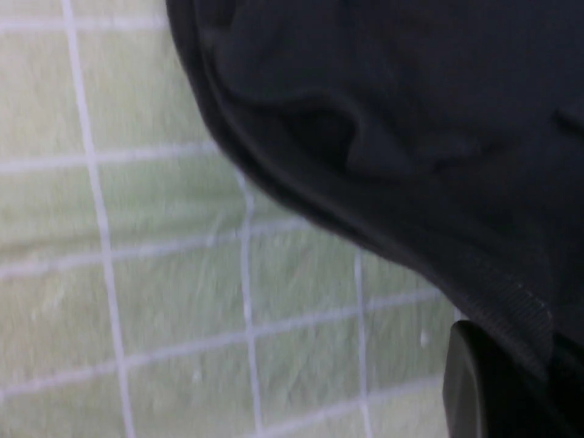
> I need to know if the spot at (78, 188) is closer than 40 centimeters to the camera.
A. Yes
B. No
A. Yes
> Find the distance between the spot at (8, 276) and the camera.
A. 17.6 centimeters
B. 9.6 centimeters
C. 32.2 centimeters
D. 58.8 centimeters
A. 17.6 centimeters
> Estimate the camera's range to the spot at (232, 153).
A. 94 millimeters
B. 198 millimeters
B. 198 millimeters
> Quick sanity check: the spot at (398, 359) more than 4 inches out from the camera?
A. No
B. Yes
B. Yes
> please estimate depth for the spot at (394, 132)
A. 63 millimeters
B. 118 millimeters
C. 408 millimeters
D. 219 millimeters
D. 219 millimeters
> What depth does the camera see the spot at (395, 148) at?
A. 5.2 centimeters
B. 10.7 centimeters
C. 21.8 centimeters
C. 21.8 centimeters
